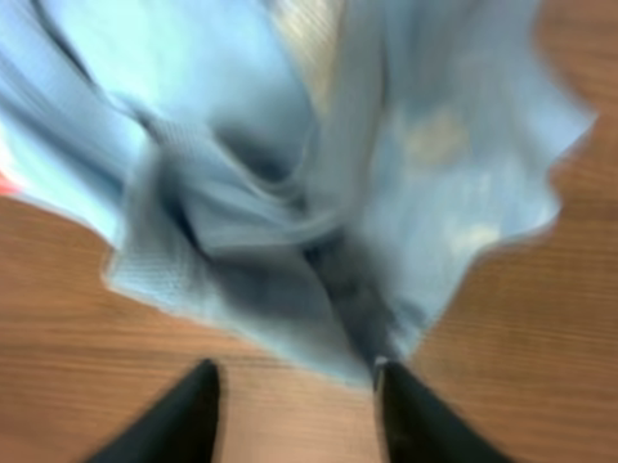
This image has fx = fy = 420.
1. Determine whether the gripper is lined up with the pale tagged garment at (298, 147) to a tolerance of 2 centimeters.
No
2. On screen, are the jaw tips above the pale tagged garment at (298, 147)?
No
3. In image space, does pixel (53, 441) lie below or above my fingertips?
Below
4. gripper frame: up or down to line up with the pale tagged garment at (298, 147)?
Up
